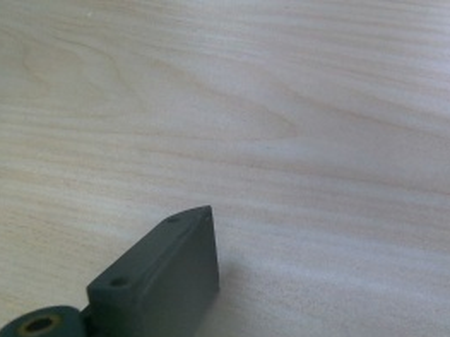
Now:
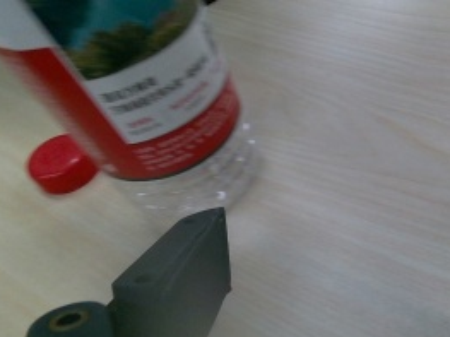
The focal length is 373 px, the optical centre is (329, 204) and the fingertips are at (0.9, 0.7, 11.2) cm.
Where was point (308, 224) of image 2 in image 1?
[40, 218]
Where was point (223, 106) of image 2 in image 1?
out of view
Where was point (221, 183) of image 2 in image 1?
out of view
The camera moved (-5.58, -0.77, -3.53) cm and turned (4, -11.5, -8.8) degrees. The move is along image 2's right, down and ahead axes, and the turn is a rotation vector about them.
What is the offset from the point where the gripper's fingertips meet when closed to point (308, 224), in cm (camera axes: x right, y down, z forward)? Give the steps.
In image 1: (40, 218)
Lens distortion: small
With the camera's turn undone = (40, 218) rotated by (-4, 11.5, 8.8) degrees = (144, 207)
Shift in x = 144 - 308 = -164 px
Pixels from centre = 144 - 329 = -185 px
Depth = (focal length × move right - pixels from centre × move ahead) / shift = (373 × (-5.58) - (-185) × (-3.53)) / (-164) = (-2081.34 - 653.05) / (-164) = -2734.39 / (-164) = 16.7 cm
Right of the camera = (x - centre x) × depth / focal length = (308 - 329) × 16.7 / 373 = -0.9 cm
Down from the camera = (y - centre y) × depth / focal length = (224 - 204) × 16.7 / 373 = 0.9 cm
Offset = (right, down, depth) - fingertips = (-0.9, 0.9, 16.7) - (0.9, 0.7, 11.2) = (-1.8, 0.2, 5.5) cm
Is that point where the fingertips would close? no
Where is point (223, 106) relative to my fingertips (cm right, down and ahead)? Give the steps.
In image 1: out of view, so can't triangulate
Depth ≈ 13.5 cm
Right of the camera = (x - centre x) × depth / focal length = (223 - 329) × 13.5 / 373 = -3.8 cm
Down from the camera = (y - centre y) × depth / focal length = (106 - 204) × 13.5 / 373 = -3.5 cm
Offset = (right, down, depth) - fingertips = (-3.8, -3.5, 13.5) - (0.9, 0.7, 11.2) = (-4.7, -4.2, 2.3) cm
Is that point where the fingertips would close? no
